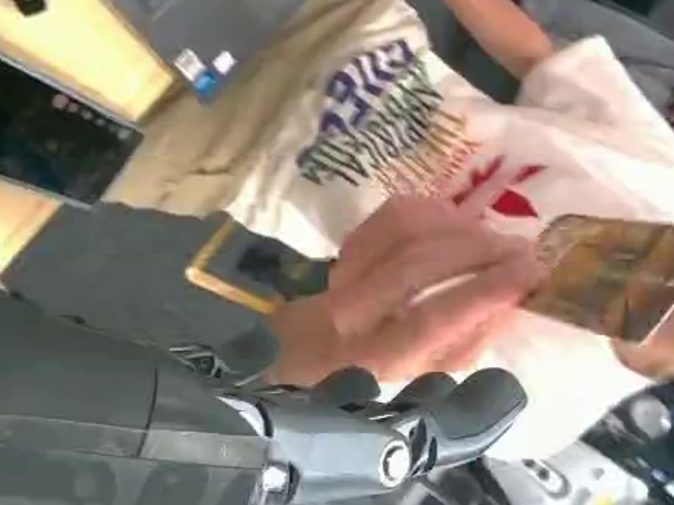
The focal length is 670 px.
dist the surface at (x=494, y=487) to the surface at (x=343, y=61): 141.5 cm
the surface at (x=313, y=150) depth estimate: 83.1 cm
the surface at (x=360, y=152) observed depth: 81.3 cm
camera range to the surface at (x=494, y=487): 183.6 cm
